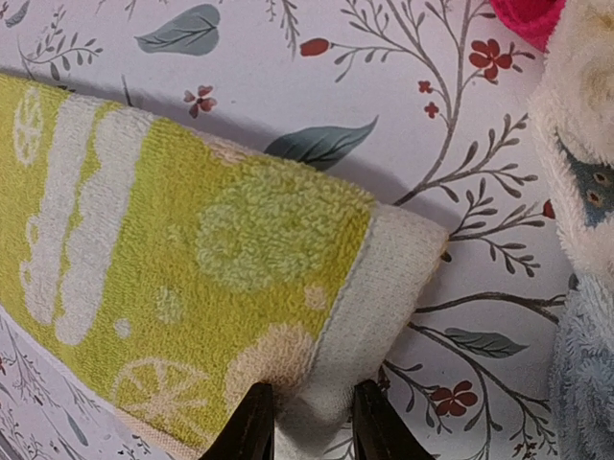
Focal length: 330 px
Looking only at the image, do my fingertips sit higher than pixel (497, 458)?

yes

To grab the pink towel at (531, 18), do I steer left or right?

right

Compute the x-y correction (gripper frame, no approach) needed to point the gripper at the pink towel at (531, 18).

62 mm right; 113 mm up

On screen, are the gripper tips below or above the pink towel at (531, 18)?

below

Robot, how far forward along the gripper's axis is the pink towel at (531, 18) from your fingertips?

21 mm

